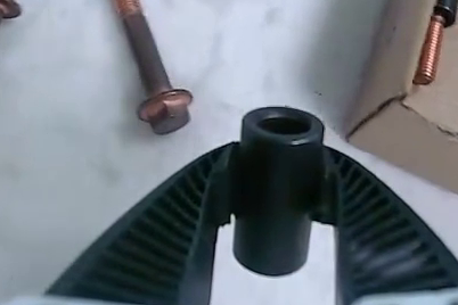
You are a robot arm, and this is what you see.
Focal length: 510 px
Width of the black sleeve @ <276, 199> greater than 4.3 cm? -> No
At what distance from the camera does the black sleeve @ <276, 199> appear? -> 4.6 in
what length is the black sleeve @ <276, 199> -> 1.6 in
